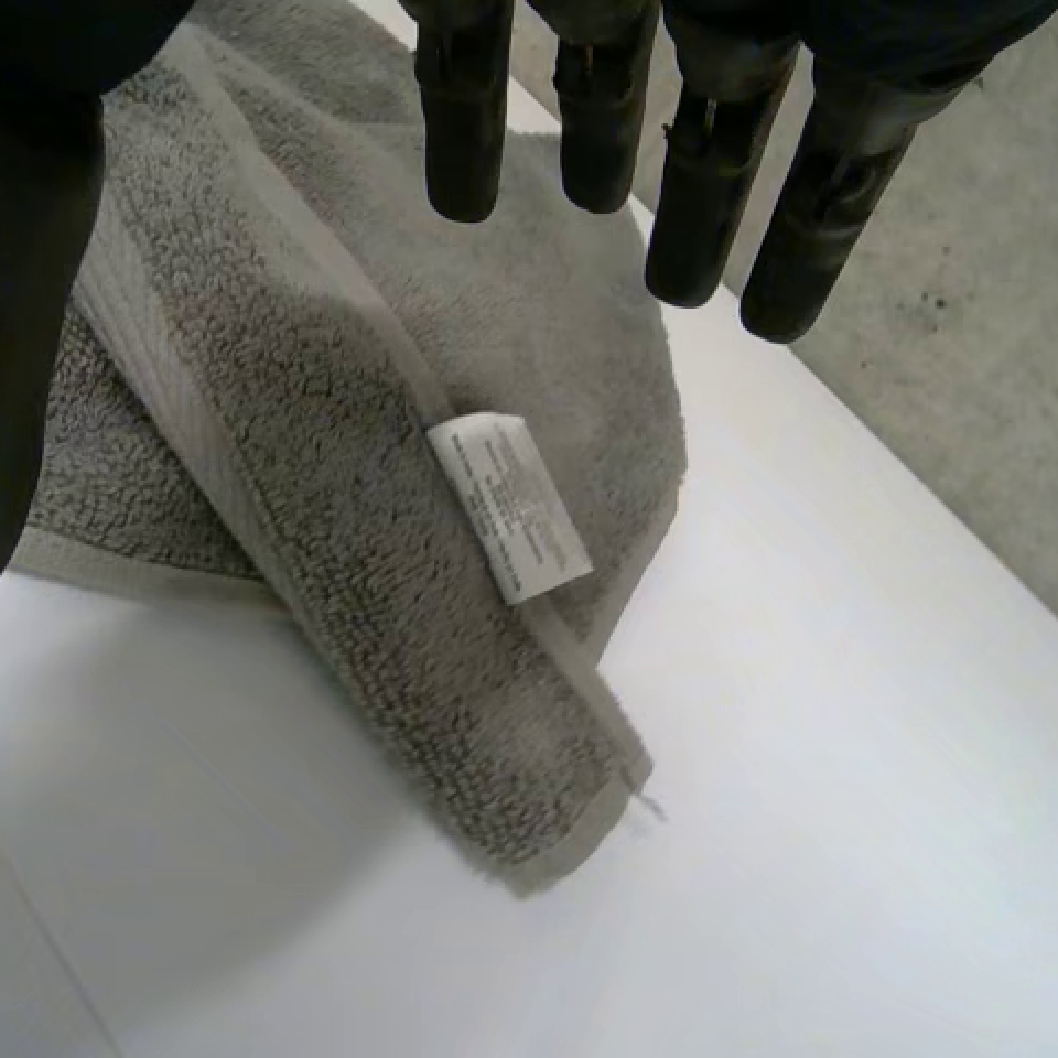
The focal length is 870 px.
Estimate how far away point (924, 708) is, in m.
0.335
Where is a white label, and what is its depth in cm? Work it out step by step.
Position in the image: (486, 450)
Edges: (469, 415), (551, 587)
Span in the image = sqrt((551 - 469)^2 + (587 - 415)^2) = 191 px
Actual span: about 4.7 cm
Distance = focal length * actual span / span in the image = 870 * 4.7 / 191 = 21.4 cm
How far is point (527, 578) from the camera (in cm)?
20.5
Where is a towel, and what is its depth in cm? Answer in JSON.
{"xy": [281, 318], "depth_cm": 20.0}
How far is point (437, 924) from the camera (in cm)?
17.0
